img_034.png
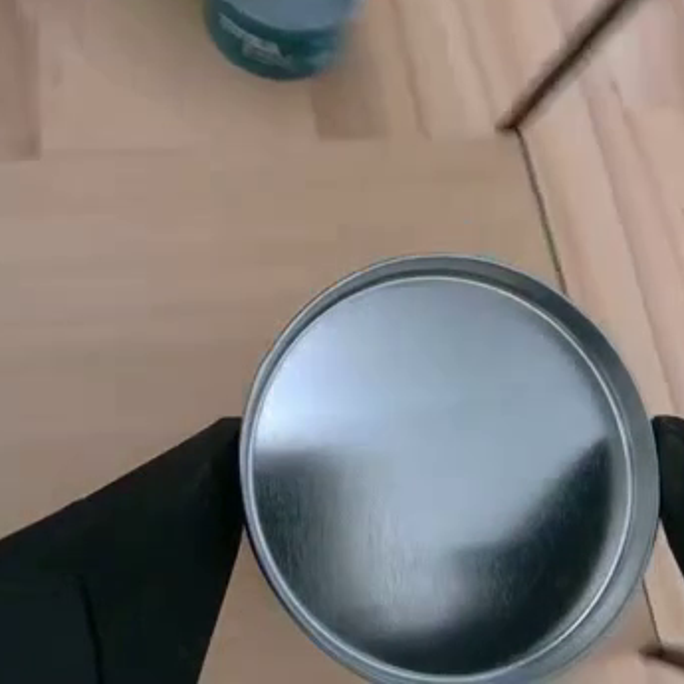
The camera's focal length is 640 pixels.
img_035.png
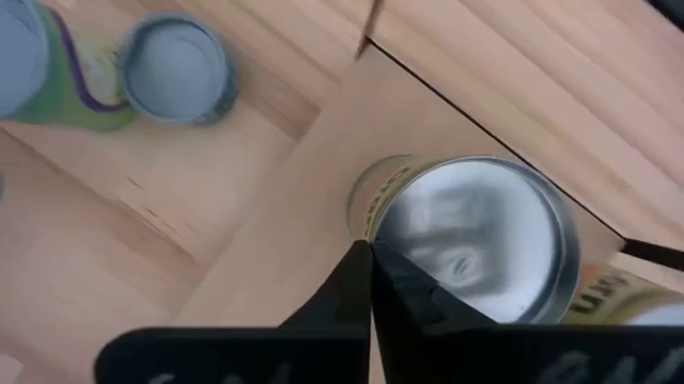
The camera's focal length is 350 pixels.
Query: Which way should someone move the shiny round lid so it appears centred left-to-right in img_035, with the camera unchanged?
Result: left
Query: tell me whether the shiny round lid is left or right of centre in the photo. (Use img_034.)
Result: right
